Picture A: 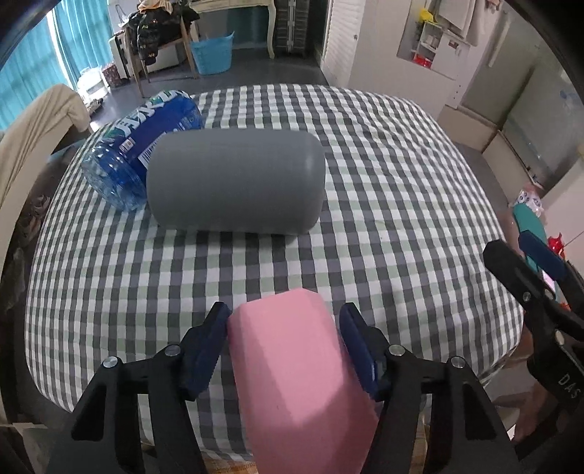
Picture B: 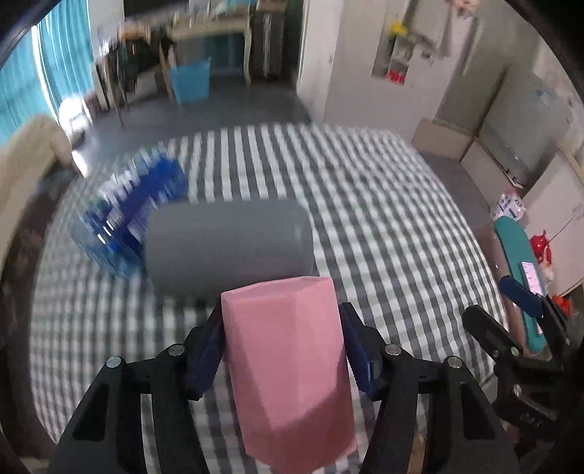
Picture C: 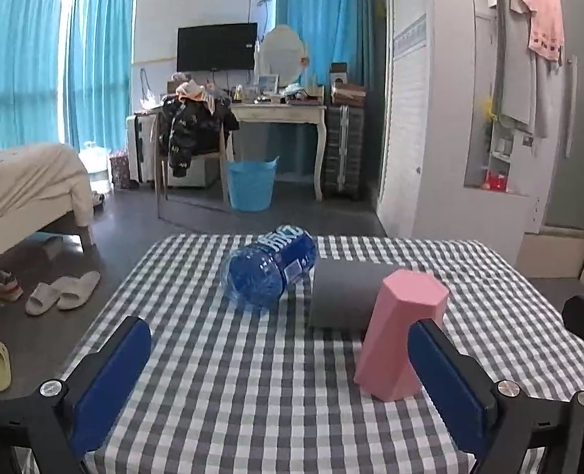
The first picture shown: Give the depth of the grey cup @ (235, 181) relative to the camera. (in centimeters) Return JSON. {"value_cm": 11.5}
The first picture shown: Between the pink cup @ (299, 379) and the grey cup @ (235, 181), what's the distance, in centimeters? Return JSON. {"value_cm": 10.1}
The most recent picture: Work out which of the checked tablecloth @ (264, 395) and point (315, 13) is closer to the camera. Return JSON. {"value": "checked tablecloth @ (264, 395)"}
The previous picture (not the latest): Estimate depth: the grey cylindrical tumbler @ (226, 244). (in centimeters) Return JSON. {"value_cm": 12.3}
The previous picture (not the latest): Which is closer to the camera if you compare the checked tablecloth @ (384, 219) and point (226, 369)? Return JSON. {"value": "point (226, 369)"}
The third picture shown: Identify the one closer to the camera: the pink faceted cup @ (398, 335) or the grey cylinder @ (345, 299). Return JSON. {"value": "pink faceted cup"}
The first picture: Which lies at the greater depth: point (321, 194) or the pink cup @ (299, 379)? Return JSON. {"value": "point (321, 194)"}
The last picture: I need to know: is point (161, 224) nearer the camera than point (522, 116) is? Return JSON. {"value": false}
